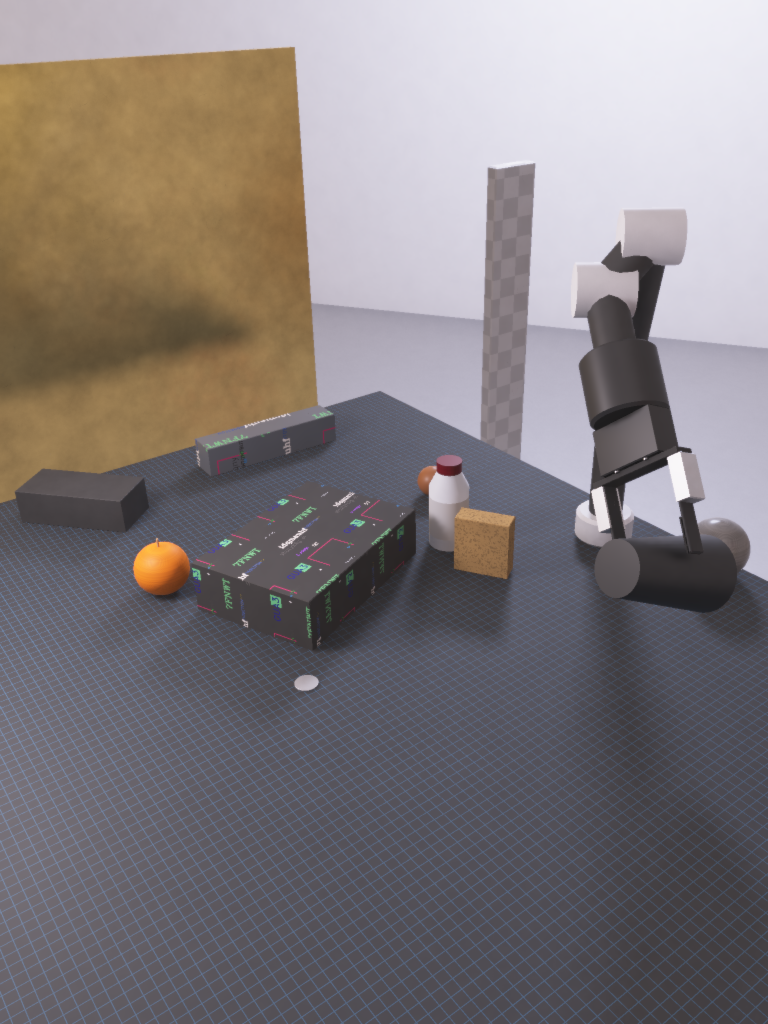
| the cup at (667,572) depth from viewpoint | 77.7 cm |
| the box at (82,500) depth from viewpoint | 116.5 cm |
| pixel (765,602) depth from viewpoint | 100.8 cm |
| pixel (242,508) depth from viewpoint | 122.3 cm |
